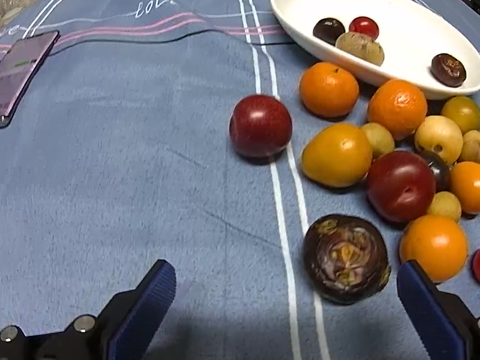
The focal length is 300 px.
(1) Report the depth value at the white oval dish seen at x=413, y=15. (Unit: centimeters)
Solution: around 35.1cm
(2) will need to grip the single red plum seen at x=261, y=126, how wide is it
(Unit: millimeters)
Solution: around 37mm
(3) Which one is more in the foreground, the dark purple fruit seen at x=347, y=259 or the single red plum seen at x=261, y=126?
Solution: the dark purple fruit
